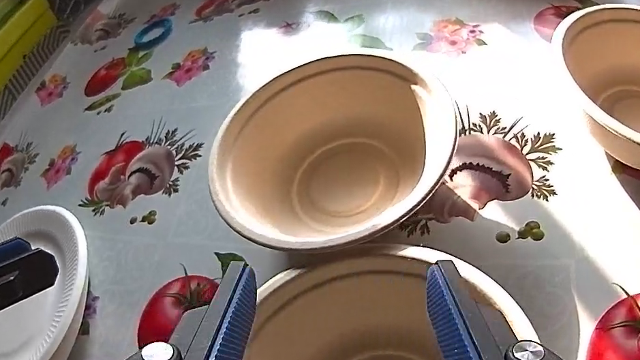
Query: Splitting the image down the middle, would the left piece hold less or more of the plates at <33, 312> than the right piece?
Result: more
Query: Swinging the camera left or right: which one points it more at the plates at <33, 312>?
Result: left
